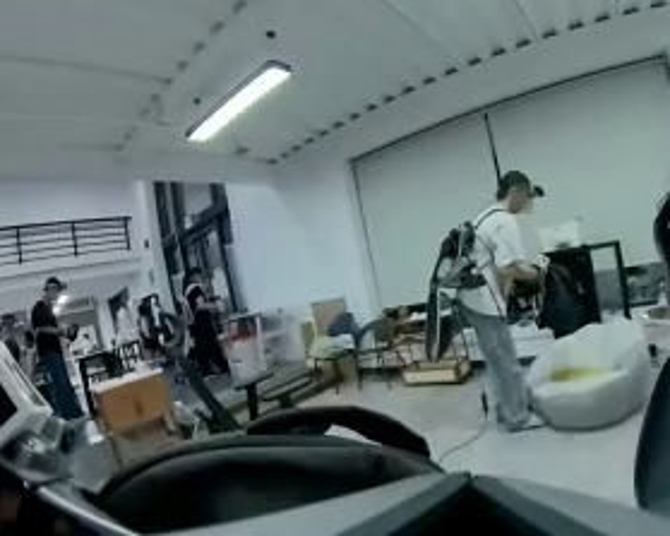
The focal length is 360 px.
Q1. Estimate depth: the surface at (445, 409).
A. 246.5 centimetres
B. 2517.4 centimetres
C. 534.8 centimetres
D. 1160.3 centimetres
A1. A

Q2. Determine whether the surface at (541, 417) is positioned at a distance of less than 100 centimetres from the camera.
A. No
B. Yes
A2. A

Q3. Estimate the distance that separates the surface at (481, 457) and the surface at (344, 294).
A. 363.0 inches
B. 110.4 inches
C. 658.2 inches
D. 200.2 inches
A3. B

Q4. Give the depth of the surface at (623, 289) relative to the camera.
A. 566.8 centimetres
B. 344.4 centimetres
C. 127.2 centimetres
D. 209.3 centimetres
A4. D

